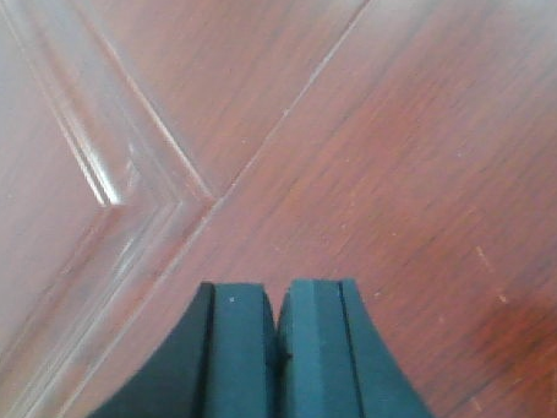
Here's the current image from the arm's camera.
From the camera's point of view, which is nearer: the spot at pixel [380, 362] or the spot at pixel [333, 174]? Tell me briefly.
The spot at pixel [380, 362], I think.
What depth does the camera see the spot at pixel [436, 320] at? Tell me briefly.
15.3 cm from the camera.
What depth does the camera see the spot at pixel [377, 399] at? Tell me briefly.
It's roughly 8.2 cm from the lens.
